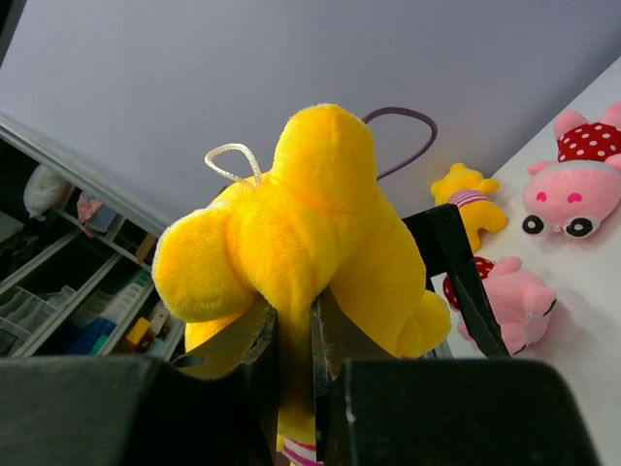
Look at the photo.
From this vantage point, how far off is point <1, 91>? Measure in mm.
Its depth is about 761mm.

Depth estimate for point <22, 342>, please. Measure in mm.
Looks like 1907mm.

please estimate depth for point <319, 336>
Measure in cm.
Estimated at 8.7cm.

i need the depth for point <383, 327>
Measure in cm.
Depth: 14.4cm.

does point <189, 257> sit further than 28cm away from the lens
nope

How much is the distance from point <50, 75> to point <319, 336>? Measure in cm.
89.0cm or so.

